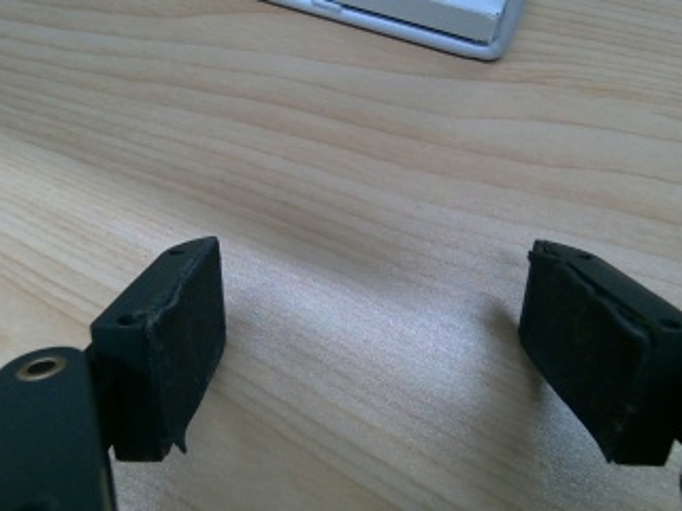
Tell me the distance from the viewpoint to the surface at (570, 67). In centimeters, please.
About 14.8 cm

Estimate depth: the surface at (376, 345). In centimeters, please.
About 10.3 cm

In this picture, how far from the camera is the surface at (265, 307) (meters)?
About 0.107 m

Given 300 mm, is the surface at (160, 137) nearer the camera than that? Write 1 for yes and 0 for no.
1

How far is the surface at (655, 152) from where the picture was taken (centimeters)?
About 13.2 cm

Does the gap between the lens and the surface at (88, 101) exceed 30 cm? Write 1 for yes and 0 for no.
0

